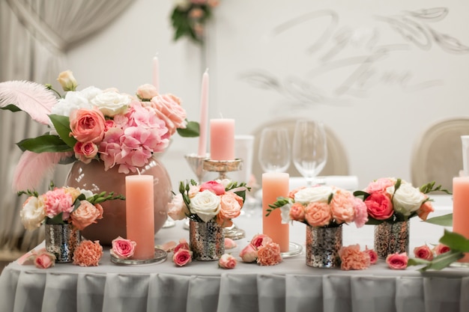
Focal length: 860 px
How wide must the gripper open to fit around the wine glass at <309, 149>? around 0.3 ft
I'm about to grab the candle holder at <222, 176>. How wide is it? around 0.3 ft
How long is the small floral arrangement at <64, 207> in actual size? around 0.8 ft
